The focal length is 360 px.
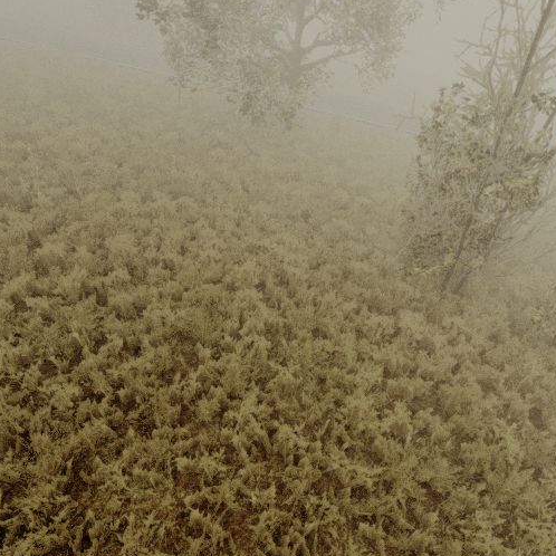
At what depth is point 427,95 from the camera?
1296 inches

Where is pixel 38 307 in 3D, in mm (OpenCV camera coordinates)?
(-3975, 488, 6241)

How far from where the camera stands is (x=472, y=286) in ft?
29.0

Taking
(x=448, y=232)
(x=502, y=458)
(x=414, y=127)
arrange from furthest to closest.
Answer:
(x=414, y=127), (x=448, y=232), (x=502, y=458)

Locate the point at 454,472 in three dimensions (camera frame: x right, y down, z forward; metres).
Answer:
(2.45, 2.68, 4.81)

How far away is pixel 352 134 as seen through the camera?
1778cm

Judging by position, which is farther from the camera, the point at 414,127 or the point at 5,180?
the point at 414,127

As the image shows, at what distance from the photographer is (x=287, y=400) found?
5702mm

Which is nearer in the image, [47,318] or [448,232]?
[47,318]

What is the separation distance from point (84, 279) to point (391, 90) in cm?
3263

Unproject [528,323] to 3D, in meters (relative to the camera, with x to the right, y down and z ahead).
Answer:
(5.82, 1.04, 7.93)

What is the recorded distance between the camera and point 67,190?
989 centimetres

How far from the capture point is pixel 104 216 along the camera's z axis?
8.27m

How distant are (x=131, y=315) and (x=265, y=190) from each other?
5.53 metres

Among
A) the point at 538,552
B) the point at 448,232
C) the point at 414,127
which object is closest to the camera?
the point at 538,552

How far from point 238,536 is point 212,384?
2.01 meters

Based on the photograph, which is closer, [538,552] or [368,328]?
[538,552]

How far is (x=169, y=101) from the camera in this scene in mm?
17673

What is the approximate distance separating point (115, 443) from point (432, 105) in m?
8.62

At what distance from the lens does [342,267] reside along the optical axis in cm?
856

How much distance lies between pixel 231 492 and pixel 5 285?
5.19 m

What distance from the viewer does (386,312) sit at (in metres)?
7.57
